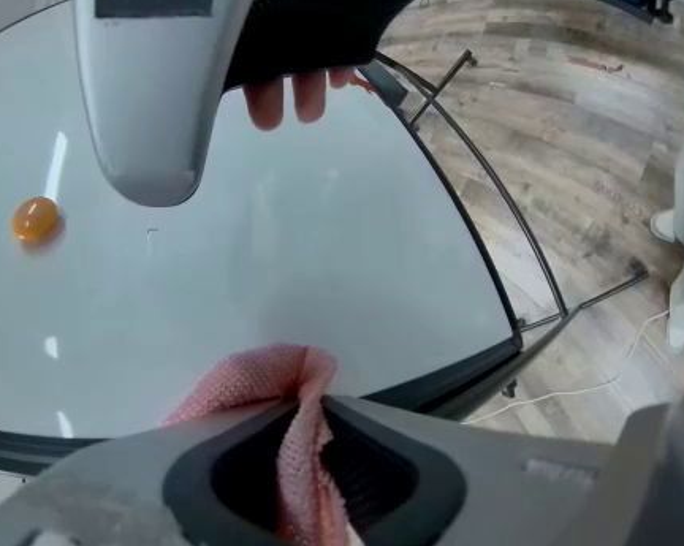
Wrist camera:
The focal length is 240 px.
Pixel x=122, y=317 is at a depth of 84 millimetres.
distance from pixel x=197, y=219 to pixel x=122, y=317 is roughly 73 millimetres
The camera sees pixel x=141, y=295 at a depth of 94 millimetres.
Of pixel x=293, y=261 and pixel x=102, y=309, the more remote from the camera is pixel x=293, y=261.
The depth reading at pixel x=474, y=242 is 321 millimetres.
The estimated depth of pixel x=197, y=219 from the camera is 128 millimetres.
